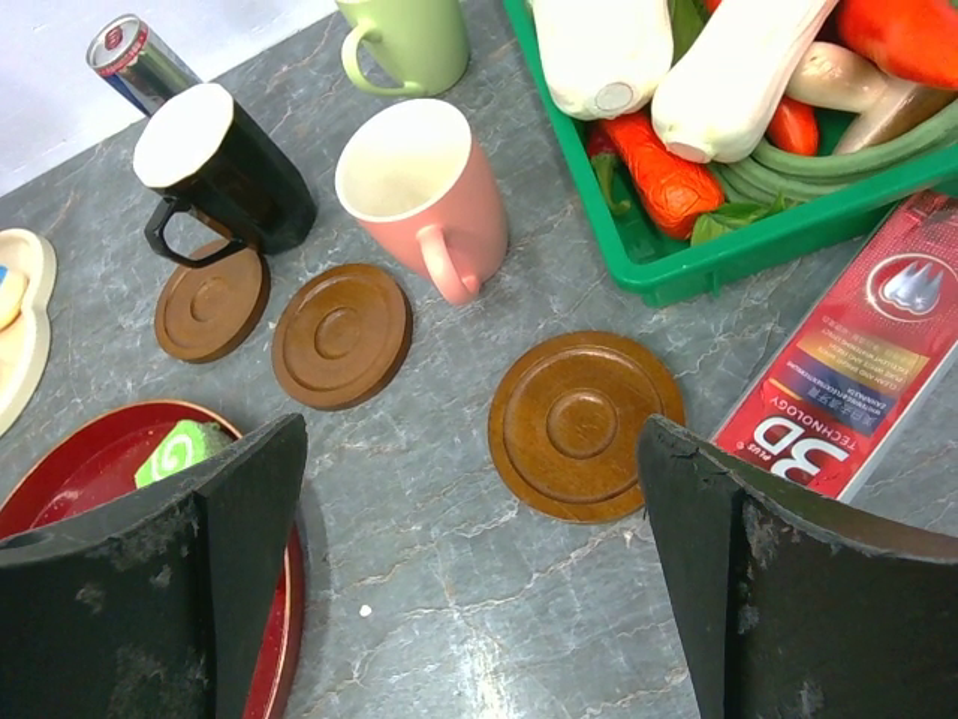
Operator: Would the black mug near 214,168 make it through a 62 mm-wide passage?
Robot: no
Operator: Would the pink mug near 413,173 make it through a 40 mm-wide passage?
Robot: no
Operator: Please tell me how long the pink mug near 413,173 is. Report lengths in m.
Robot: 0.117 m
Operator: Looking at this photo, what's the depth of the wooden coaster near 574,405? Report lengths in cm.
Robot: 33.4 cm
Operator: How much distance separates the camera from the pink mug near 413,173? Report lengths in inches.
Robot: 14.1 in
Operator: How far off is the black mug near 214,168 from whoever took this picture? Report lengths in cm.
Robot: 37.6 cm
